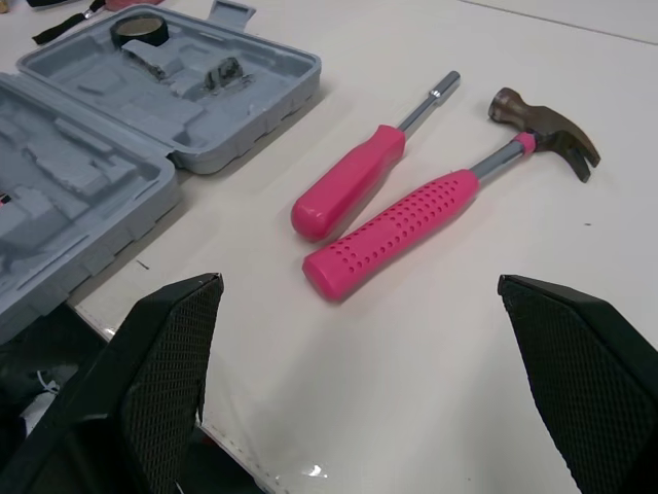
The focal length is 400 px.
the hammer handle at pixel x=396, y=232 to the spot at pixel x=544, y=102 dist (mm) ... 151
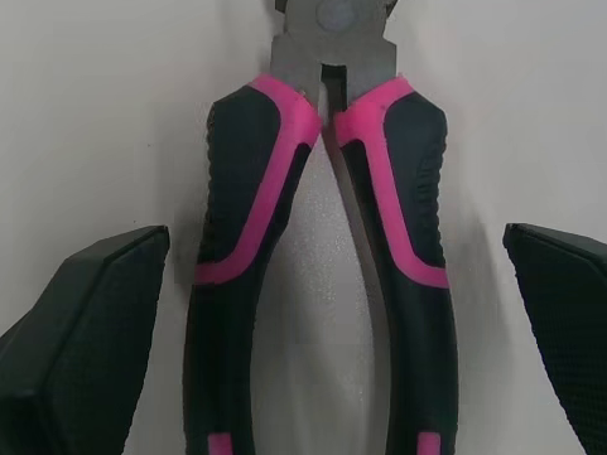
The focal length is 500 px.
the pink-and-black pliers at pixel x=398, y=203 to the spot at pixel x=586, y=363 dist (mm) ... 42
